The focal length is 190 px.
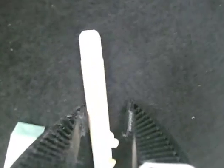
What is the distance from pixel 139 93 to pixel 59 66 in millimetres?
53

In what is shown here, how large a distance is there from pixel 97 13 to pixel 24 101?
6.6cm

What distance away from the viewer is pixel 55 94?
0.115 meters

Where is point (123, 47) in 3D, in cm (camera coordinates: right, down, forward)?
(0.7, -2.2, 11.6)

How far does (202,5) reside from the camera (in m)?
0.119

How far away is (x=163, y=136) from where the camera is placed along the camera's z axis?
0.100 metres

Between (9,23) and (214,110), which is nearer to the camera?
(9,23)

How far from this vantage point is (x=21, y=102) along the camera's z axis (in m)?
0.112

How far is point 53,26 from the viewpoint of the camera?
105 mm

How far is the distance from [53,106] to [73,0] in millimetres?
61

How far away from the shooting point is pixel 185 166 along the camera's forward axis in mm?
79

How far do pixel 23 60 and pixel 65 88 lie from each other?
0.092ft

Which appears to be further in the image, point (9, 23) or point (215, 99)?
point (215, 99)

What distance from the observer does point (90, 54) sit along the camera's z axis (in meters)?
0.109

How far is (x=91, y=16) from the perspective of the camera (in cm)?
10.8

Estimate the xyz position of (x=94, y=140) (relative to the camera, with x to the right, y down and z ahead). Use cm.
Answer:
(-1.1, 3.6, 12.1)
